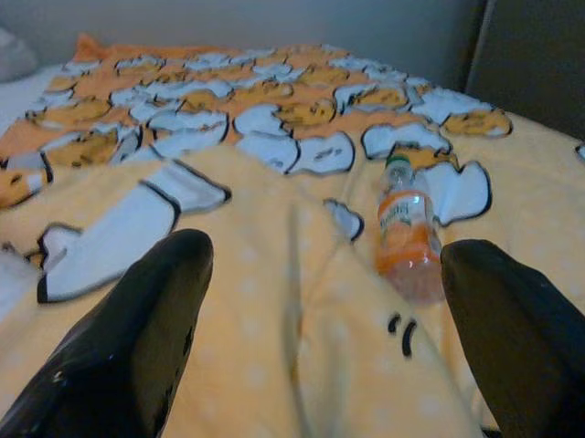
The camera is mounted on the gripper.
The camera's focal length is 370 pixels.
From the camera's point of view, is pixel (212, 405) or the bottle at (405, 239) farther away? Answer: I think the bottle at (405, 239).
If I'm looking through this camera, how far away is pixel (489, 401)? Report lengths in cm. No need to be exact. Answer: The depth is 8 centimeters.
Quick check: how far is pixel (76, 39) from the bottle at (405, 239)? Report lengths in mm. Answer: Roughly 1157 millimeters in a straight line.
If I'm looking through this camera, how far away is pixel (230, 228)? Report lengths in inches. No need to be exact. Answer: About 11 inches.
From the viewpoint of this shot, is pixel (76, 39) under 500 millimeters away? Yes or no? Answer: no
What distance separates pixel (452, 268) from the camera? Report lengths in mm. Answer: Roughly 98 millimeters.
